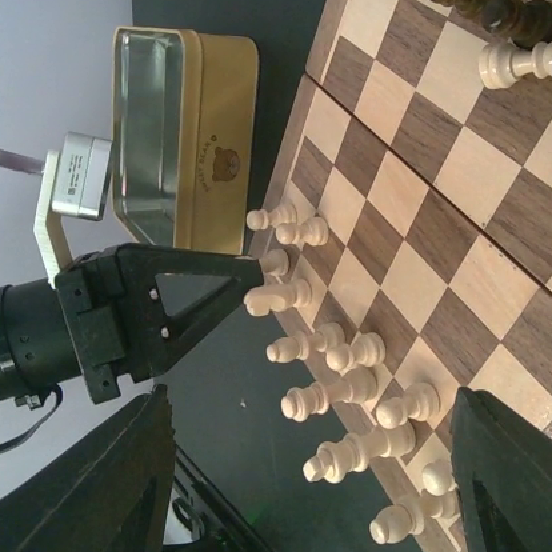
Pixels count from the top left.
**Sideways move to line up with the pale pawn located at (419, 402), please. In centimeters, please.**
Around 4.7 centimeters right.

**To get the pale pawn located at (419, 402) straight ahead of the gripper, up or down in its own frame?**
You'd move down.

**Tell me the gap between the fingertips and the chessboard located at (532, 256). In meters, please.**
About 0.120 meters.

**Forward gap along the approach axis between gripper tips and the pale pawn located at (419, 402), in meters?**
Approximately 0.099 meters.

